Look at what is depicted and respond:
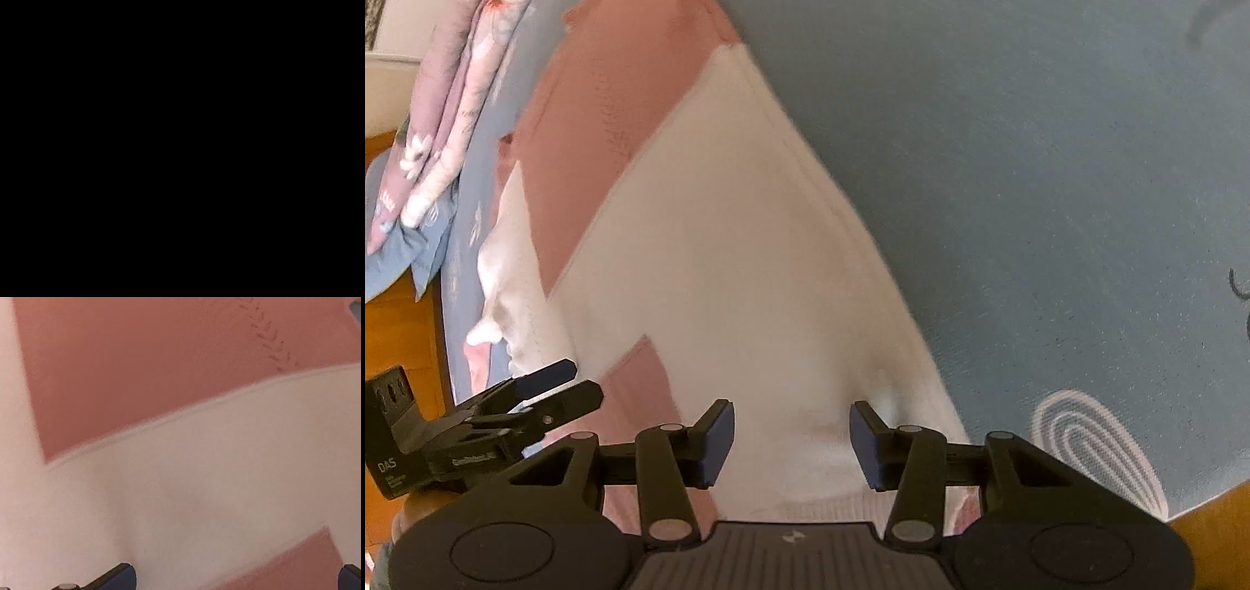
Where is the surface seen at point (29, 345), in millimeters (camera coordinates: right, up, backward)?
(-110, 73, -200)

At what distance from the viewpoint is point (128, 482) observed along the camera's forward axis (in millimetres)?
172

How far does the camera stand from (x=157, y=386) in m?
0.198

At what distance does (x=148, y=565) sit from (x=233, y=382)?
0.127 m

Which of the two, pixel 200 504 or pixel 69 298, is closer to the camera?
pixel 200 504

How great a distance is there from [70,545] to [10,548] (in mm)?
37

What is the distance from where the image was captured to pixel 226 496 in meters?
0.175

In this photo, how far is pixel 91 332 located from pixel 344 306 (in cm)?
23.4

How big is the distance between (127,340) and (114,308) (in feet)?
0.117

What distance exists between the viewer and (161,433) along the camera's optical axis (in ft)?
0.609

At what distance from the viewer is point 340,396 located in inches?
8.53

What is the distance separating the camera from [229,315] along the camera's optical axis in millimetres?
232

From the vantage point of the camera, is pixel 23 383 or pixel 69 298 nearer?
pixel 23 383

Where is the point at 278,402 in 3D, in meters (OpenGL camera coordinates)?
(0.065, 0.029, -0.205)

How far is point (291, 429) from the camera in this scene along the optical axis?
0.198 m

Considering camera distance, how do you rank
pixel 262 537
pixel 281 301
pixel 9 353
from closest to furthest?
pixel 262 537
pixel 9 353
pixel 281 301

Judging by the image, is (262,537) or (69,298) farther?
(69,298)

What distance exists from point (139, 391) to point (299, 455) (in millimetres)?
109

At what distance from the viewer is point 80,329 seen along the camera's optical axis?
210mm

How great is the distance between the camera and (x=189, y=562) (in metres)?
0.159

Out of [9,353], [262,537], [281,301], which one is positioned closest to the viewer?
[262,537]

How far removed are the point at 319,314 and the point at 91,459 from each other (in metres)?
0.227

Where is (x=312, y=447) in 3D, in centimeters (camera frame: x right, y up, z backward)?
(8.6, -0.1, -19.5)
